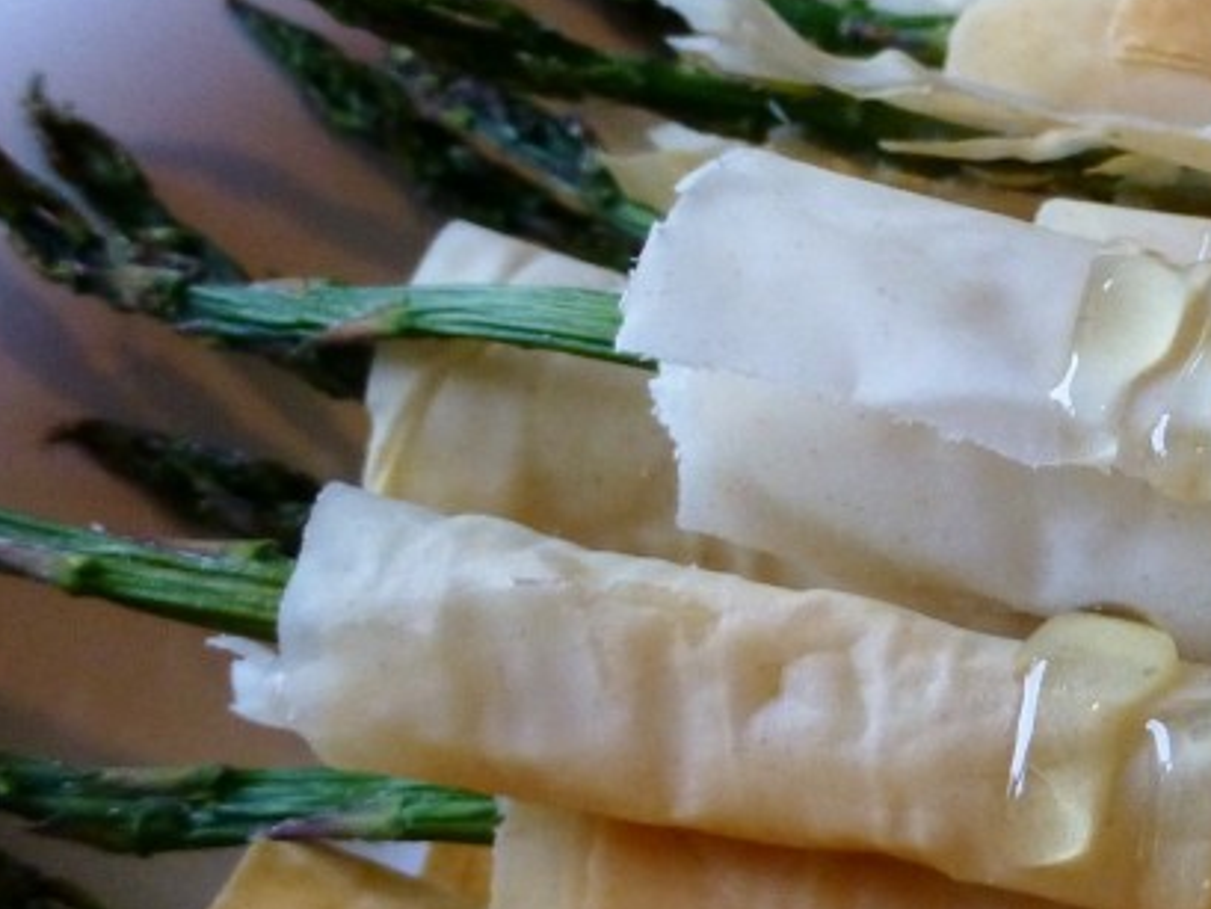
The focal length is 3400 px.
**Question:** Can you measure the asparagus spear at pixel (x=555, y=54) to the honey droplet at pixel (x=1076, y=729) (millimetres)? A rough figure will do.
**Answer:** 79 millimetres

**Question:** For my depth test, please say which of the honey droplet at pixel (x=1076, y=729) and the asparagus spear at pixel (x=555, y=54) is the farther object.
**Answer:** the asparagus spear

